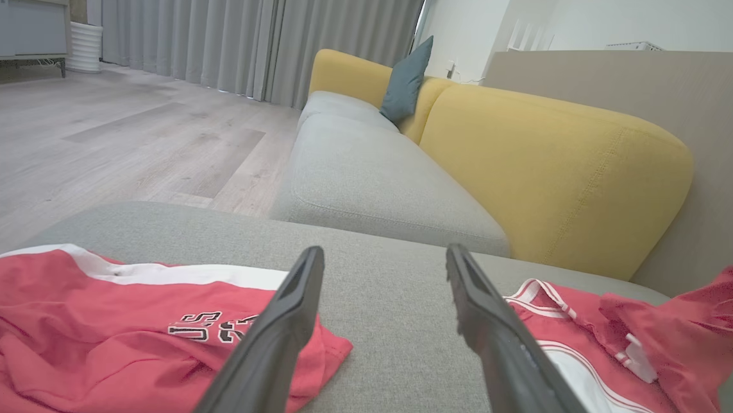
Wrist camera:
What's the spatial distance between the spot at pixel 477,208 and the blue cushion located at 406,81? Use m. Number only.
1.3
Can you tell me which is farther away, the blue cushion located at 406,81 or the spot at pixel 170,356?
blue cushion located at 406,81
Of the spot at pixel 217,142 and the spot at pixel 451,27, is the latter farther from the camera?
yes
Give me the depth of the spot at pixel 134,37. Use m. Number only.
3.2
Which is at less depth: the spot at pixel 138,61 or the spot at pixel 382,379?
spot at pixel 382,379
What distance separates the spot at pixel 451,27 from the spot at pixel 382,379? Use m. Number only.
2.7
